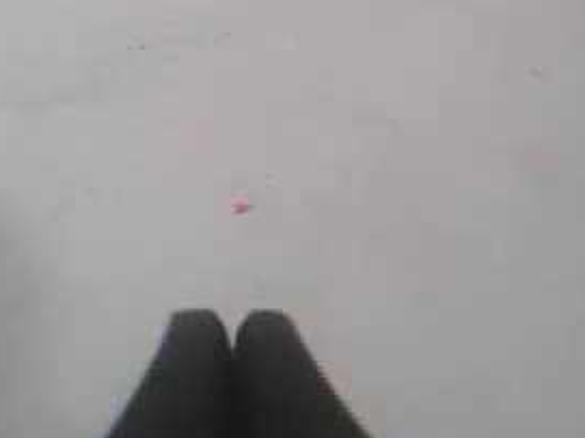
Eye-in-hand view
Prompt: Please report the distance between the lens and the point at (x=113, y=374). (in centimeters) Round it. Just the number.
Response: 32

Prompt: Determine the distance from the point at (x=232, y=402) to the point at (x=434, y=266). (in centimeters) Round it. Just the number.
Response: 24

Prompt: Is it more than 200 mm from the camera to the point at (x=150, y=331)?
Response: yes

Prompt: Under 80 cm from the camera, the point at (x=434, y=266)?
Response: yes

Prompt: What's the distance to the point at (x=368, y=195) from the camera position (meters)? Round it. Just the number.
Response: 0.36

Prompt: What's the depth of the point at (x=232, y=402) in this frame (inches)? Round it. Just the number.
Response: 4

